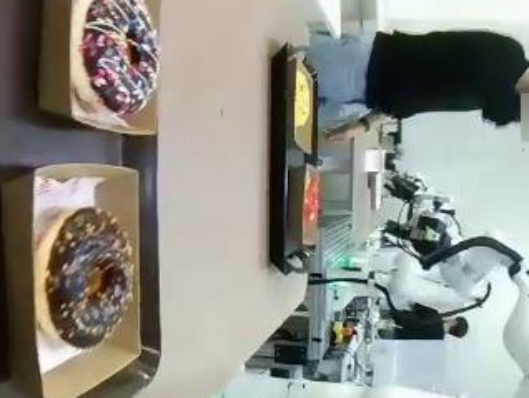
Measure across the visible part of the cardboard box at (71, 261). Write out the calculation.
Real size ≈ 15.1 cm
Opposite edges: (69, 165), (75, 396)
Size in pixels = √((75 - 69)² + (396 - 165)²) = 231 px
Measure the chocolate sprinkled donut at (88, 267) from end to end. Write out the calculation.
Real size ≈ 9.2 cm
Opposite edges: (88, 208), (88, 347)
Size in pixels = 347 - 208 = 139 px
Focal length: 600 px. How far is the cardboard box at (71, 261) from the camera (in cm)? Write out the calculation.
Depth = focal length · real size / size in pixels = 600 · 15.1 / 231 = 39.2 cm
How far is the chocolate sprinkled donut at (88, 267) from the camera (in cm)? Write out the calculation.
Depth = focal length · real size / size in pixels = 600 · 9.2 / 139 = 39.7 cm
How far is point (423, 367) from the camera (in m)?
2.972
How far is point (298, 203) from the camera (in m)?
1.033
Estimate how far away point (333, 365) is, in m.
3.014
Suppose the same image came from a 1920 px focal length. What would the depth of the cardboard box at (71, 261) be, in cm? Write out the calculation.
Depth = focal length · real size / size in pixels = 1920 · 15.1 / 231 = 125.5 cm
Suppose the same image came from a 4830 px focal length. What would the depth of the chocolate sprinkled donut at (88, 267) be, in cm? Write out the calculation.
Depth = focal length · real size / size in pixels = 4830 · 9.2 / 139 = 319.7 cm
